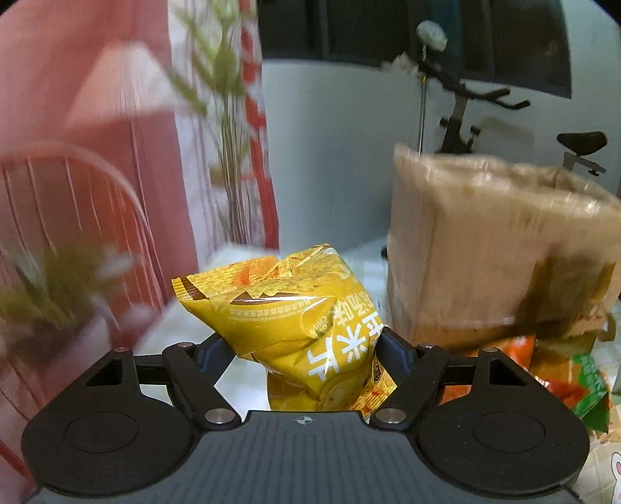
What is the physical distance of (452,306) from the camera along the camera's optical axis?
0.231 meters

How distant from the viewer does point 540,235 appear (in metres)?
0.180

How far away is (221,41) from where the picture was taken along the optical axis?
1.583ft

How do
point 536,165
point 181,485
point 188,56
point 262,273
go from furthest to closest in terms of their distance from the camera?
point 536,165 > point 188,56 > point 262,273 > point 181,485

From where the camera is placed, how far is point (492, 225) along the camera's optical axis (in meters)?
0.188

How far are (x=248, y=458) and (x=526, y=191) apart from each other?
24.0 centimetres

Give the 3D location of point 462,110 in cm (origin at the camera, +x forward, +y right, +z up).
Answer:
(104.3, 70.7, 68.7)

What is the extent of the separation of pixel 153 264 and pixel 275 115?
0.842 meters

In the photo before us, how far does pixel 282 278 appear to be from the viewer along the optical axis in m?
0.135

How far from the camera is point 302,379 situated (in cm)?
11.0

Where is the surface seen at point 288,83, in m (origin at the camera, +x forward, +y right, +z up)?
(1.003, -0.071, 0.716)

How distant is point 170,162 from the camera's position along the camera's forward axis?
440mm

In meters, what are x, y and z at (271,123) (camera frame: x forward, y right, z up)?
(1.033, -0.136, 0.537)

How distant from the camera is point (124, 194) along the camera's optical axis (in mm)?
354

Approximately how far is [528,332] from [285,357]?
258 millimetres

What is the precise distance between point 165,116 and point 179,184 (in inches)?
5.04

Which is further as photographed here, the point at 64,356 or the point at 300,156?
the point at 300,156

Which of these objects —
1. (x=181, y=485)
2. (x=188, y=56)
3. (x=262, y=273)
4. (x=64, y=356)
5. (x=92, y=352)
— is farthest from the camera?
(x=188, y=56)

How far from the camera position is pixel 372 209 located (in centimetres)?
152.7

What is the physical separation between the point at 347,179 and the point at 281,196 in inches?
14.50

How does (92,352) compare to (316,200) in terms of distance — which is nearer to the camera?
(92,352)

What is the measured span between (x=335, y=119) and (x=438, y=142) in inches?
27.26
